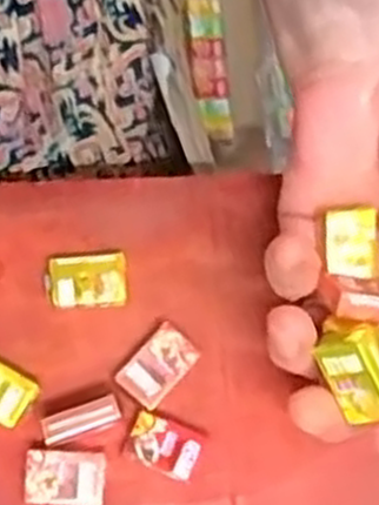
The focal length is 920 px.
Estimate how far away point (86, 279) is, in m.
0.305
